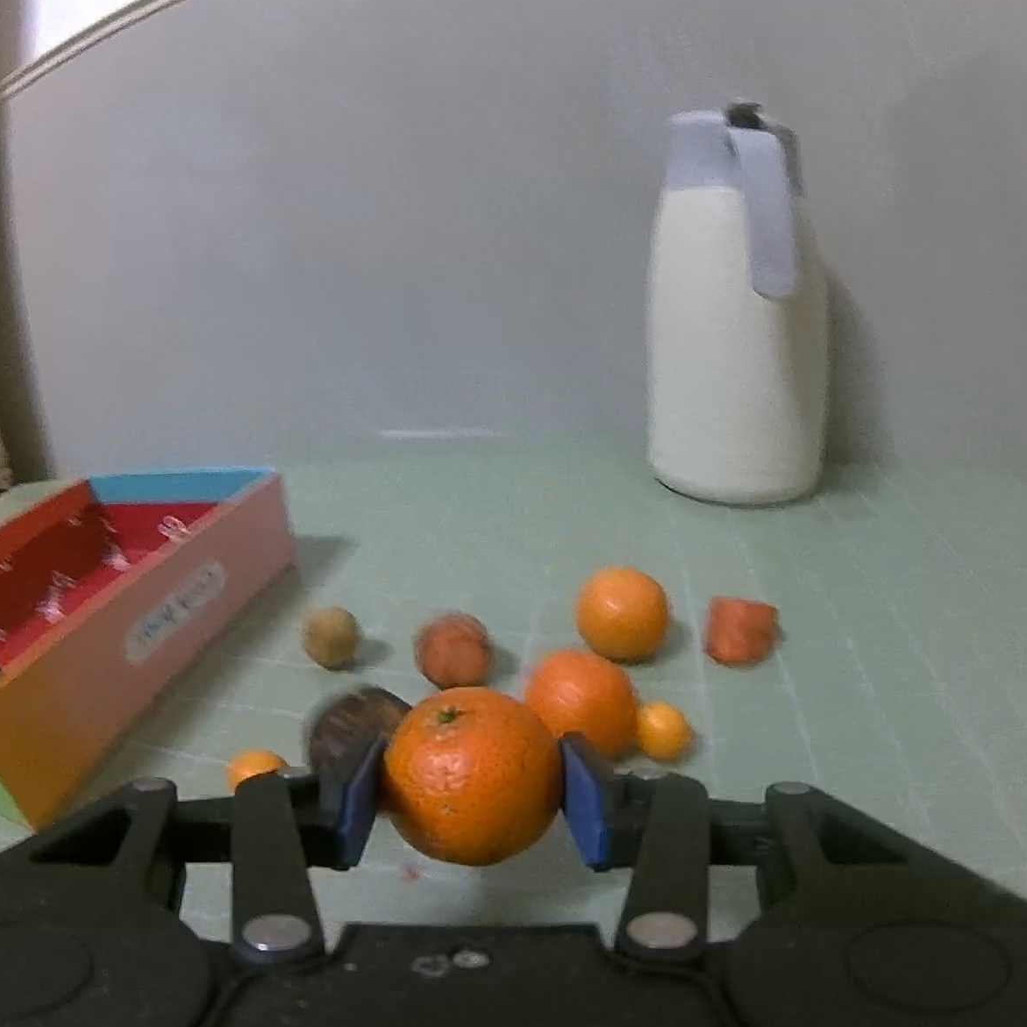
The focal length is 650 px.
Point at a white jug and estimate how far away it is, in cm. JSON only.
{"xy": [738, 301], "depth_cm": 34.3}
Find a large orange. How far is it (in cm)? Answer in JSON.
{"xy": [470, 776], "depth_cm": 11.4}
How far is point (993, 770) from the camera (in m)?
0.177
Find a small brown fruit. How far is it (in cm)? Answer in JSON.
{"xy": [451, 645], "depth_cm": 24.9}
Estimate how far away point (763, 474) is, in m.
0.392
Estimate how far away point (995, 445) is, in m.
0.440
